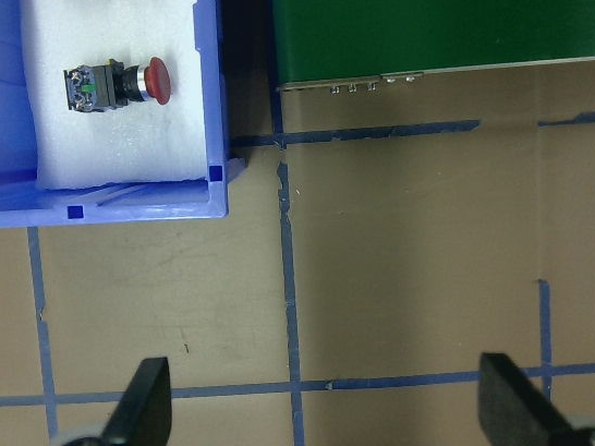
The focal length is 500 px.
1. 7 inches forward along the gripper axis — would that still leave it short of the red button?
yep
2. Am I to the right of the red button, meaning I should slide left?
yep
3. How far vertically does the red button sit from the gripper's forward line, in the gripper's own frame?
Roughly 4.5 inches up.
